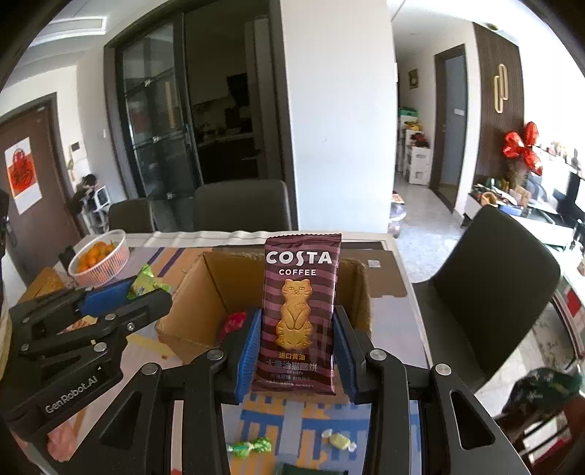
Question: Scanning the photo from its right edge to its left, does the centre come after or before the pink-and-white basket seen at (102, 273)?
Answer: before

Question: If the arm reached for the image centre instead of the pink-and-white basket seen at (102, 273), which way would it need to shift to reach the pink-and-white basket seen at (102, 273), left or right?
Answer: left

